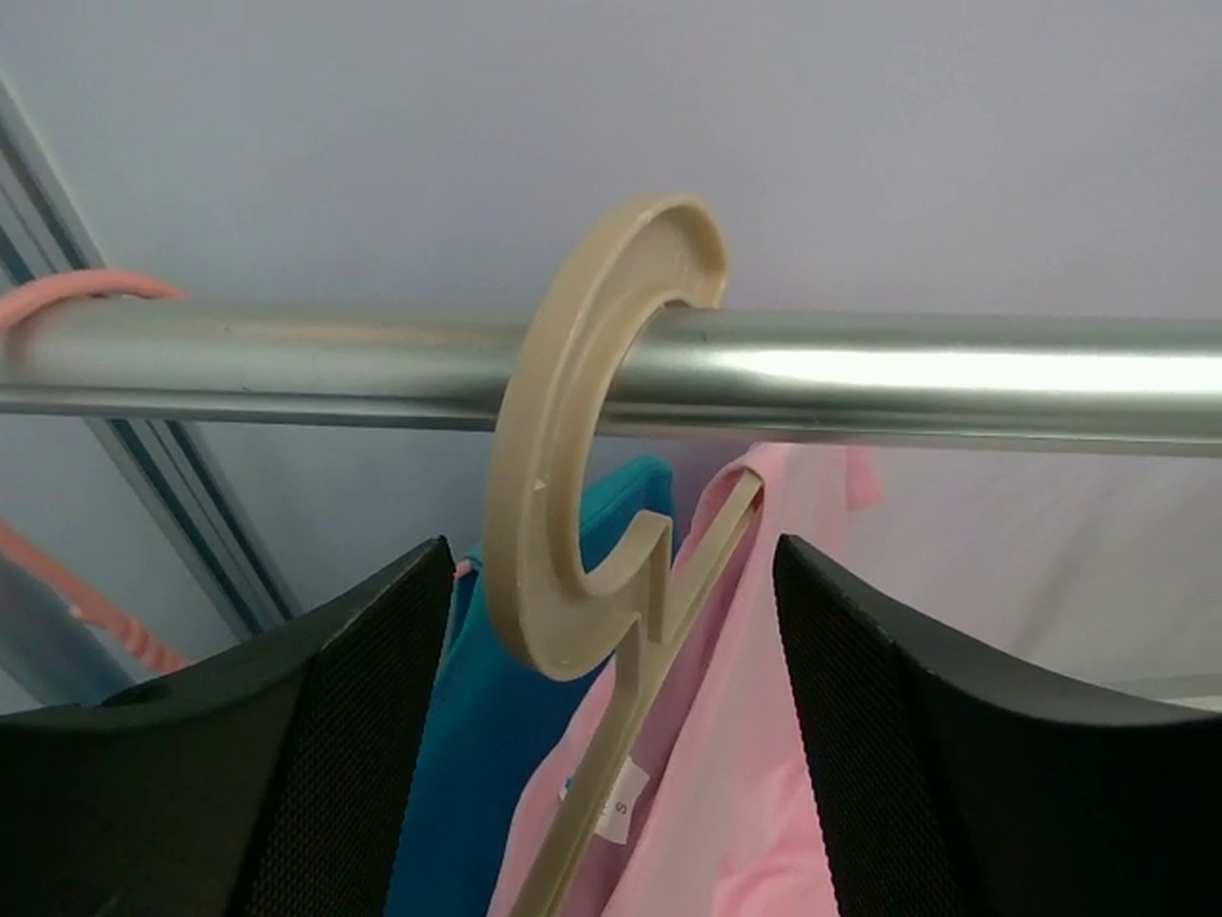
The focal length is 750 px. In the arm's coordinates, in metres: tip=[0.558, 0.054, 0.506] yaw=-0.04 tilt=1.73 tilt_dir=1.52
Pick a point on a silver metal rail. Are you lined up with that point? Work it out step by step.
Silver metal rail: pixel (917, 373)
Where the gripper would land if lowered straight down: (637, 795)
Gap right in the image ≈ 0.046 m
Gap up in the image ≈ -0.017 m, after correcting for the viewing angle (in raw pixels, the point is above the landing spot)
Image right, in the arm's axes = (cos(yaw), sin(yaw)) = (cos(-0.04), sin(-0.04)) = (0.999, -0.040)
Image up, in the arm's axes = (-sin(yaw), cos(yaw)) = (0.040, 0.999)
Move = gap right · image right + gap up · image up = 0.046 · (0.999, -0.040) + (-0.017) · (0.040, 0.999) = (0.045, -0.019) m
Goal = tip + move = (0.558, 0.054) + (0.045, -0.019) = (0.603, 0.035) m
Length of the move = √(0.045² + (-0.019)²) = 0.049 m
Lined up (within 0.02 m)? 0.049 ≥ 0.02, so no
